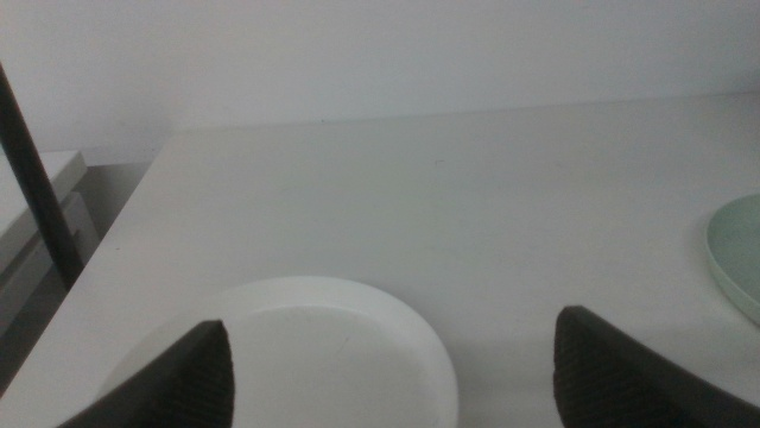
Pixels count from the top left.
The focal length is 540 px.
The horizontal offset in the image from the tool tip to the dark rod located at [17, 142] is 24.9 centimeters left.
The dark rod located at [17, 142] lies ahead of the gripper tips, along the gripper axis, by 26.2 centimeters.
